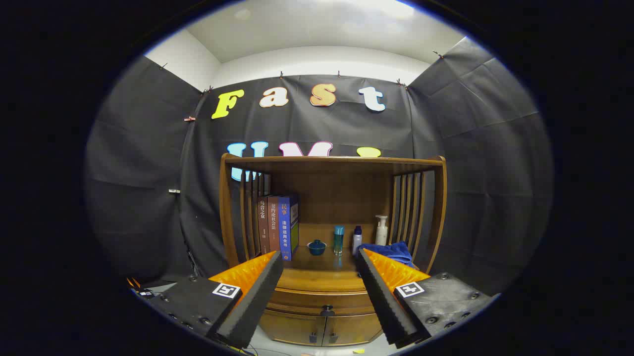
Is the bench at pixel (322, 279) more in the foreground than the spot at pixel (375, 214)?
yes
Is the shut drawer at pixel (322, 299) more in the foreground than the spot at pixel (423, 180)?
yes
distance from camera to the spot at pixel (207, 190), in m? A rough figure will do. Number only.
1.00
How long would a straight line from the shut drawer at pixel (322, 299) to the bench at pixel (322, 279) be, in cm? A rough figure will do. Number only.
8
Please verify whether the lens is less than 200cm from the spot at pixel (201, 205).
yes
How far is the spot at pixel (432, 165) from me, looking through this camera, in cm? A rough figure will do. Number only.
34
